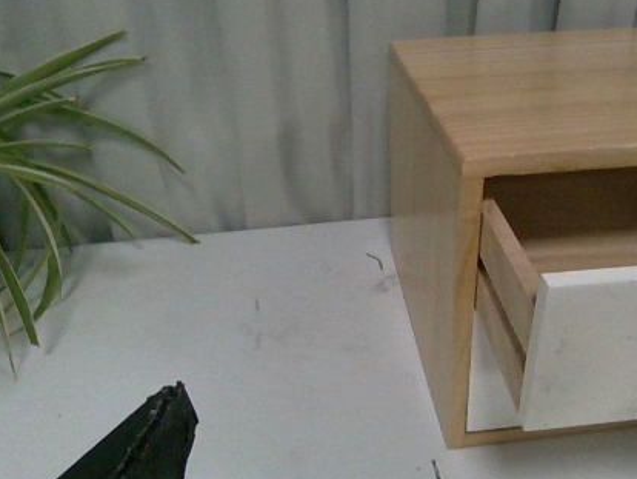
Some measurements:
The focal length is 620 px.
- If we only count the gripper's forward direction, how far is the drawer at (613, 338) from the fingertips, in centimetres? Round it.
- 11 cm
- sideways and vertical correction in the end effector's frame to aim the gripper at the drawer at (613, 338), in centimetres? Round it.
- 9 cm to the right; 8 cm down
